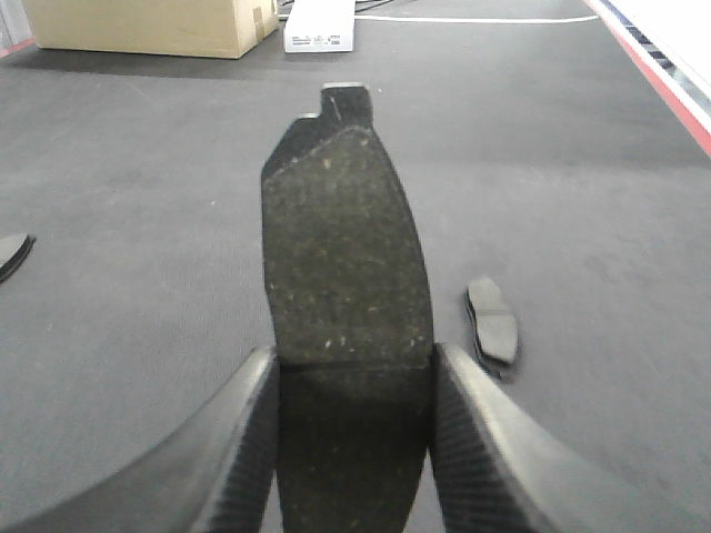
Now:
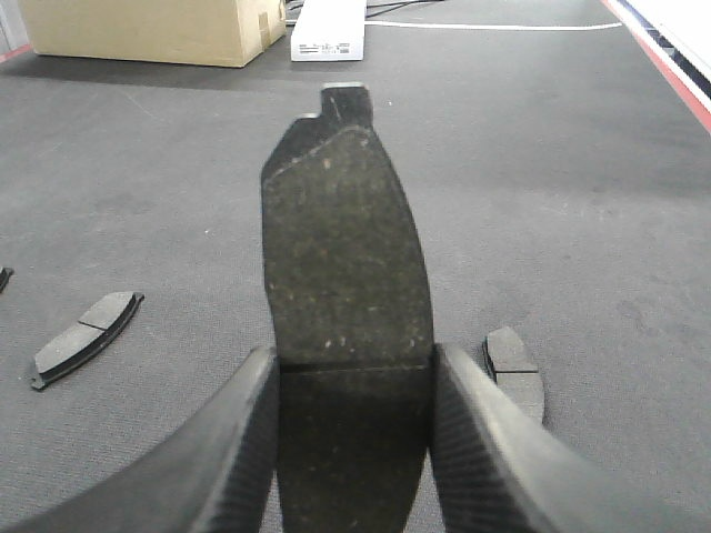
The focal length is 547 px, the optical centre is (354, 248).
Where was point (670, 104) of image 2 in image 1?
[640, 89]
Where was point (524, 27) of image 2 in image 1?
[507, 20]
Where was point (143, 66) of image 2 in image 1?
[143, 58]
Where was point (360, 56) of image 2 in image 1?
[350, 47]
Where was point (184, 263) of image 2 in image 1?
[193, 230]
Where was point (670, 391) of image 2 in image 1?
[628, 327]
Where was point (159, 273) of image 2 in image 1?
[170, 239]
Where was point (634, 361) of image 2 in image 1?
[598, 304]
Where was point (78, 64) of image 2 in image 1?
[80, 57]
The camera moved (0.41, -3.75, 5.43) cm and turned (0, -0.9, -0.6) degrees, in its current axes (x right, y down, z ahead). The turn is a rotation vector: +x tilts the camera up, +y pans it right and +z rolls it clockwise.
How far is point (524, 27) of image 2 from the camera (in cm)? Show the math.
Match in image 1: (507, 20)
Lens distortion: small
Without the rotation = (507, 20) rotated by (0, 0.9, 0.6) degrees = (519, 21)
Parallax in y = 21 - 27 = -6 px, too small to triangulate
Depth by eye: about 125.2 cm
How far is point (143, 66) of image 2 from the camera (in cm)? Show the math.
Match in image 1: (143, 58)
Lens distortion: small
Without the rotation = (143, 58) rotated by (0, 0.9, 0.6) degrees = (155, 57)
Parallax in x = 155 - 143 = 12 px
Pixels from centre = 155 - 354 = -199 px
Depth = (focal length * move right - pixels from centre * move ahead) / parallax = (547 * 0.41 - (-199) * 5.43) / 12 = (224.27 - (-1080.57)) / 12 = 1304.84 / 12 = 108.7 cm
